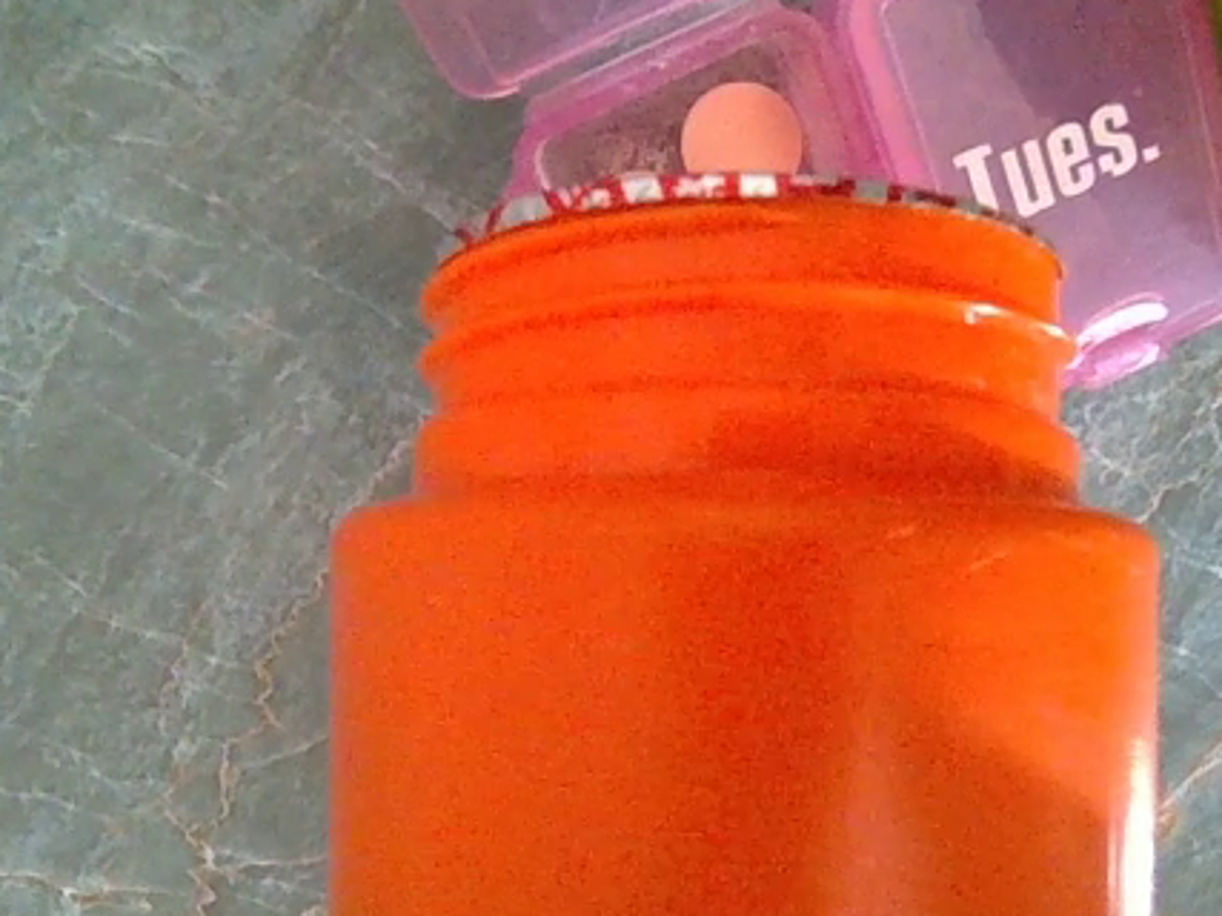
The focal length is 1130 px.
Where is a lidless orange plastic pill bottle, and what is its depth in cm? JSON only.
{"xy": [745, 636], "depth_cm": 5.3}
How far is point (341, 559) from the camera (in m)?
0.065
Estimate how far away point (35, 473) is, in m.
0.115
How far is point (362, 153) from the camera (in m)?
0.106
